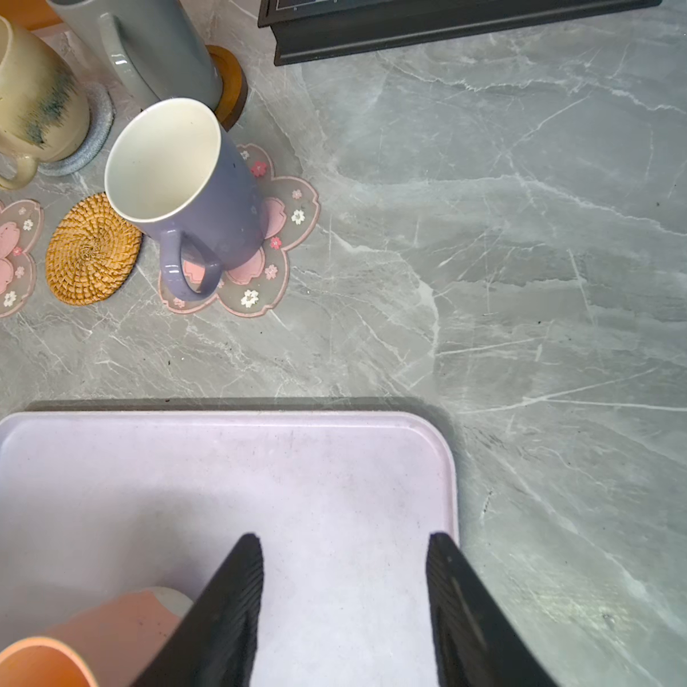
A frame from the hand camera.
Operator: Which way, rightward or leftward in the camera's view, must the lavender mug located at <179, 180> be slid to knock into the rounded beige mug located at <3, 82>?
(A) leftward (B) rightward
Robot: (A) leftward
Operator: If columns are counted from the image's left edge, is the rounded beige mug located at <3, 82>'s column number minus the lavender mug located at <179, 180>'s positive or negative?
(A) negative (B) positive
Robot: (A) negative
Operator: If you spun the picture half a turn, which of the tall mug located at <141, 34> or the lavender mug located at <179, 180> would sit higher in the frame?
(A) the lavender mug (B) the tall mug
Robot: (A) the lavender mug
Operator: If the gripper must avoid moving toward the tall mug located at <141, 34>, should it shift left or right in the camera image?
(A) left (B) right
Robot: (B) right
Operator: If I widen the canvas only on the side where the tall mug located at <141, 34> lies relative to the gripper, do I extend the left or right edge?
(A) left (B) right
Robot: (A) left
